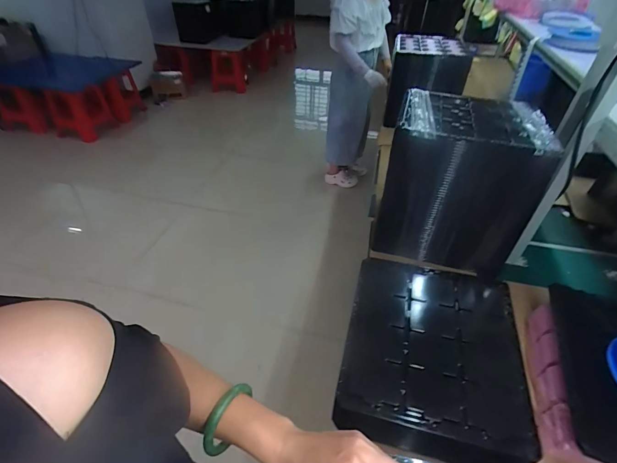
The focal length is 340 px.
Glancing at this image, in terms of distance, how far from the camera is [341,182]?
2.468 m

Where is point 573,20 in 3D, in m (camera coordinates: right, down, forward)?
(0.917, -0.730, 1.175)

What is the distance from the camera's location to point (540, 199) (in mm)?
827

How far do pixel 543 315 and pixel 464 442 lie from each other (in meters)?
0.384

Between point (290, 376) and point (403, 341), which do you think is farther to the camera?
point (290, 376)

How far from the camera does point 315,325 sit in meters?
1.732

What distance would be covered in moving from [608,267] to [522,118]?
1.652 feet

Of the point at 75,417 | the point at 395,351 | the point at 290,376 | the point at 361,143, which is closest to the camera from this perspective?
the point at 75,417

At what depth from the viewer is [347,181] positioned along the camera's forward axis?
98.28 inches

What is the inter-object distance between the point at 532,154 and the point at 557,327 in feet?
1.234

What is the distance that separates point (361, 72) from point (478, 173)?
118.1 cm

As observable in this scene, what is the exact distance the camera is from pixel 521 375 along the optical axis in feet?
2.120

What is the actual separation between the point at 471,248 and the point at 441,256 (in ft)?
0.304

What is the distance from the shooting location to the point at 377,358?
665 millimetres

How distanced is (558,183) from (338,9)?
110.8cm

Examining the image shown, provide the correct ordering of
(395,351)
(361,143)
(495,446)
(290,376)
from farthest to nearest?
(361,143) > (290,376) > (395,351) > (495,446)

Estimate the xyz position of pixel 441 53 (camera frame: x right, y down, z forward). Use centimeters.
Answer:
(55.2, -73.9, 140.7)

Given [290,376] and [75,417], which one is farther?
[290,376]

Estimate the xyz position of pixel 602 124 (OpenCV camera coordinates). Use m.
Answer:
(0.612, -0.224, 0.705)

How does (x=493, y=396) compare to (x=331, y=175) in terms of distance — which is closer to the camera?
(x=493, y=396)

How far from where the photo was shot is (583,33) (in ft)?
3.335

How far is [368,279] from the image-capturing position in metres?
0.817

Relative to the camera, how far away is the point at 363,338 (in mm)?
697
